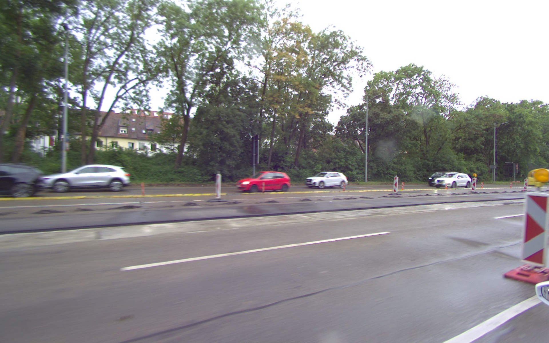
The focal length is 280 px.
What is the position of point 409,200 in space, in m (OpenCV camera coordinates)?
(6.90, 1.34, 14.63)

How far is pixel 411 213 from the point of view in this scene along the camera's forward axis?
10.2 m

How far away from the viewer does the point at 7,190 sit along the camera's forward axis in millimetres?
12794

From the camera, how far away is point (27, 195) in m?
13.5

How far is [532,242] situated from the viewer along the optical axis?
4382mm

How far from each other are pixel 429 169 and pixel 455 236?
39383mm

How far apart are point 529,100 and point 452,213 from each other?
9448cm

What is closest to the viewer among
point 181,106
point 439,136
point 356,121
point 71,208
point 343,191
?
point 71,208

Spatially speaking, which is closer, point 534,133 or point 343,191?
point 343,191

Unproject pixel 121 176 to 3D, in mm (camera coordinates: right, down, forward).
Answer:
(-9729, 192, 17640)

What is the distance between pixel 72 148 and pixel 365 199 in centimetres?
2328

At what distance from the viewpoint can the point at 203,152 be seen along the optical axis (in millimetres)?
25238

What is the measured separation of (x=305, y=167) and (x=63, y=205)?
77.9 feet

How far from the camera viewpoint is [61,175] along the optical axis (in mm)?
16119

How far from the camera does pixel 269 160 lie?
29.0 meters

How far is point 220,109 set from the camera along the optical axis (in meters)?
22.4

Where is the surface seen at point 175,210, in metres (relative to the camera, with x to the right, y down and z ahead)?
(-3.48, 1.22, 9.67)

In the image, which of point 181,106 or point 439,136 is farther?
point 439,136

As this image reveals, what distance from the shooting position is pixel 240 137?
28.9 meters

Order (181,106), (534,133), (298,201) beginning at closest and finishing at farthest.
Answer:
(298,201) < (181,106) < (534,133)

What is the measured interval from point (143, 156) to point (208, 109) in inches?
304

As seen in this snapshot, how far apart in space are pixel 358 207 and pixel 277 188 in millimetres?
9988

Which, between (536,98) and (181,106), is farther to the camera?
(536,98)
